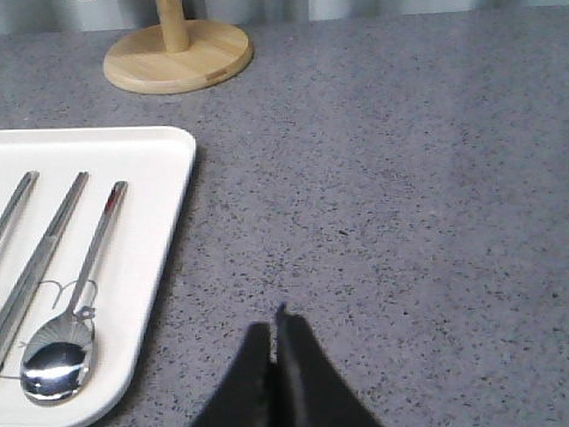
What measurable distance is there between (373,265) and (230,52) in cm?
30.7

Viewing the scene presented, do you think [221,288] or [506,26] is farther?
[506,26]

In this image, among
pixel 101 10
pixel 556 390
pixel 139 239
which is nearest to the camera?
pixel 556 390

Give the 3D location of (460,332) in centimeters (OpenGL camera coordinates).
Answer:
(9.3, -6.3, -31.9)

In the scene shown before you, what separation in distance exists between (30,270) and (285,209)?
168 millimetres

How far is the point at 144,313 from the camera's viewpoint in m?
0.32

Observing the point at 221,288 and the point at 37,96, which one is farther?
the point at 37,96

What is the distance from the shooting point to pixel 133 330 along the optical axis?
325 millimetres

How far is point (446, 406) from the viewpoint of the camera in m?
0.29

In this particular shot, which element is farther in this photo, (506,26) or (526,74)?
(506,26)

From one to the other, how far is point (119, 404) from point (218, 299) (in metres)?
0.08

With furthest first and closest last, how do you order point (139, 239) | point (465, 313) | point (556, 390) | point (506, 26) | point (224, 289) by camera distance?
point (506, 26) → point (139, 239) → point (224, 289) → point (465, 313) → point (556, 390)

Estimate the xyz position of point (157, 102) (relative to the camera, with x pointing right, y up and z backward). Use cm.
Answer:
(-11.5, 10.1, -53.1)

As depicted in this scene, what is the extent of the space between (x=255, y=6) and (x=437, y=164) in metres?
0.33

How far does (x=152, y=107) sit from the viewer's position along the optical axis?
0.53m

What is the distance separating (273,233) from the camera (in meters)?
0.39

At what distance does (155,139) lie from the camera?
47.2 centimetres

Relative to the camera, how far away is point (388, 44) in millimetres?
594

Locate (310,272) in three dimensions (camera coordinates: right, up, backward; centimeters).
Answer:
(1.6, -3.6, -35.8)

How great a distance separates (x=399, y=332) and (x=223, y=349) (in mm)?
95

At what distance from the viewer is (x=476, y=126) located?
470mm

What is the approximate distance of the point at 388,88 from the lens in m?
0.53

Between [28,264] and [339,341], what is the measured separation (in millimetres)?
201
